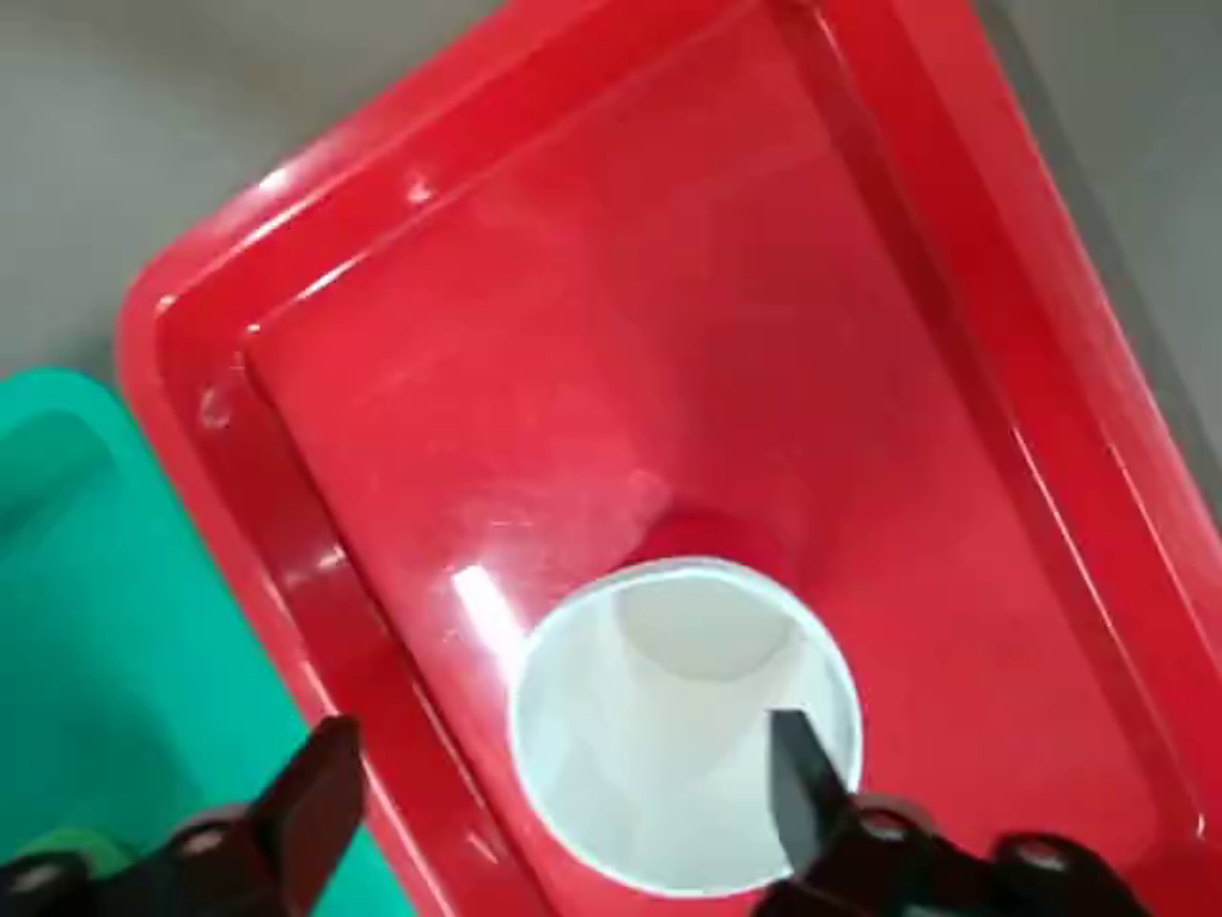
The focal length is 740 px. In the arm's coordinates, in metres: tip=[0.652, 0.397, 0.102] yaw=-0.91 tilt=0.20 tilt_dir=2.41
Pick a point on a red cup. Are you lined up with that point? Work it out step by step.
Red cup: pixel (667, 725)
Spot straight below the gripper: (637, 594)
Offset right in the image: about 0.013 m
Offset up in the image: about -0.025 m
Image right, in the arm's axes = (cos(yaw), sin(yaw)) = (cos(-0.91), sin(-0.91)) = (0.614, -0.790)
Image up, in the arm's axes = (-sin(yaw), cos(yaw)) = (0.790, 0.614)
Move = offset right * image right + offset up * image up = 0.013 * (0.614, -0.790) + (-0.025) * (0.790, 0.614) = (-0.012, -0.026) m
Target = tip + move = (0.652, 0.397) + (-0.012, -0.026) = (0.640, 0.371) m
Distance to move = sqrt((-0.012)^2 + (-0.026)^2) = 0.029 m
Lined up (within 0.02 m)? 0.029 >= 0.02, so no
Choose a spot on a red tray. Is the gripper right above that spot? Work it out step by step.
Red tray: pixel (917, 575)
Spot straight below the gripper: (637, 594)
Offset right in the image: about 0.085 m
Offset up in the image: about 0.007 m
Image right, in the arm's axes = (cos(yaw), sin(yaw)) = (cos(-0.91), sin(-0.91)) = (0.614, -0.790)
Image up, in the arm's axes = (-sin(yaw), cos(yaw)) = (0.790, 0.614)
Move = offset right * image right + offset up * image up = 0.085 * (0.614, -0.790) + 0.007 * (0.790, 0.614) = (0.058, -0.063) m
Target = tip + move = (0.652, 0.397) + (0.058, -0.063) = (0.710, 0.334) m
Distance to move = sqrt(0.058^2 + (-0.063)^2) = 0.086 m
Lined up (within 0.02 m)? 0.086 >= 0.02, so no
